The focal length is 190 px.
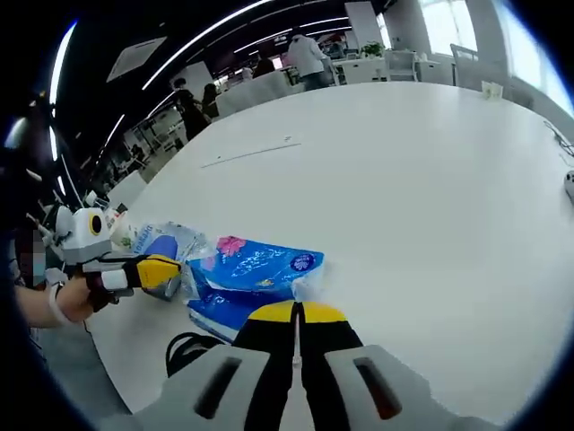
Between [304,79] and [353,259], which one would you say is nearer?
[353,259]

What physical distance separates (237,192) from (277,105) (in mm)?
585

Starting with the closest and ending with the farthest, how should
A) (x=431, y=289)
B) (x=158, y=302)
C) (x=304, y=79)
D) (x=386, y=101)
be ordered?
(x=431, y=289) < (x=158, y=302) < (x=386, y=101) < (x=304, y=79)

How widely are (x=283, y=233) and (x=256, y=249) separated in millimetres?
41

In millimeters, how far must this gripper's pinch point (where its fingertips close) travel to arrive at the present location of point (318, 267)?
34

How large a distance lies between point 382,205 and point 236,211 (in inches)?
7.84

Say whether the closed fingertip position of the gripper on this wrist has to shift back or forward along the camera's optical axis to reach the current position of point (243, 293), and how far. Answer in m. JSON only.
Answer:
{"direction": "forward", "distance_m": 0.023}

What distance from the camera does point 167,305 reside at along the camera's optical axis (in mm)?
189

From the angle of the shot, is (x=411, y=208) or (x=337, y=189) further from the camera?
(x=337, y=189)

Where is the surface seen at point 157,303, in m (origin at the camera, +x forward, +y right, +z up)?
(0.197, -0.197, -0.120)

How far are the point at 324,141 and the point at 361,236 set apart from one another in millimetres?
226

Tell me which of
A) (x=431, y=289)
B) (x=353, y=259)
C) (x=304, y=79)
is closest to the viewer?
(x=431, y=289)

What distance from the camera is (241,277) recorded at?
0.161m

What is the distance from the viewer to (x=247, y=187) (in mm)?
305

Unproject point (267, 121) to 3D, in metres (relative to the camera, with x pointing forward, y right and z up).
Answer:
(0.549, -0.090, 0.312)

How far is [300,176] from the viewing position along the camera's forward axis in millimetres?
278

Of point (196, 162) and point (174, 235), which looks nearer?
point (174, 235)

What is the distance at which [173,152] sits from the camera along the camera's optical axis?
3.627 metres

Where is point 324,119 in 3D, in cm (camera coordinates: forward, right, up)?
(41.4, 7.0, 24.1)

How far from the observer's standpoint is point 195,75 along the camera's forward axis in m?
3.246

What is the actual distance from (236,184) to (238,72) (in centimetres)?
364.5

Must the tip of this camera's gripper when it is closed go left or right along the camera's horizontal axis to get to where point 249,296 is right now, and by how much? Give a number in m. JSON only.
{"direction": "left", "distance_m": 0.050}

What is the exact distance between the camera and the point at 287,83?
0.867 m

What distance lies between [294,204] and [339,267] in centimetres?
10.5

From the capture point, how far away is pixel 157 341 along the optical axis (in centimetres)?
15.4

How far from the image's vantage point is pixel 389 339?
0.353 ft

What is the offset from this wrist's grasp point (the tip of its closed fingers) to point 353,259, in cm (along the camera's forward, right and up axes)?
(3.7, 4.2, 1.8)
